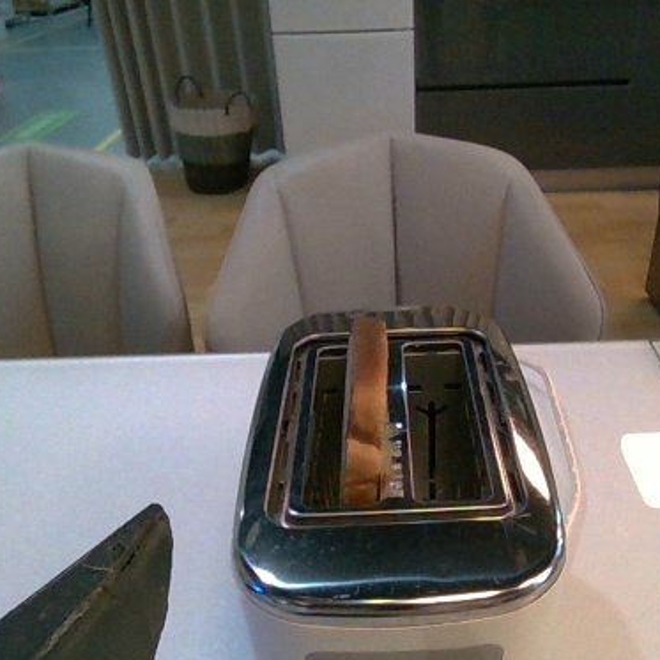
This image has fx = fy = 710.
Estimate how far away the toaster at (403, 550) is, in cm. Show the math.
Physical size ≈ 14.1 cm
Edge pixels: (234, 550), (563, 550)
Apparent size = 563 - 234 = 329 px
Distance = focal length * physical size / apparent size = 710 * 14.1 / 329 = 30.4 cm
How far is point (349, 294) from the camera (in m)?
0.930
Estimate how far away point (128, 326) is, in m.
0.937
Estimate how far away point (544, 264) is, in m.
0.895
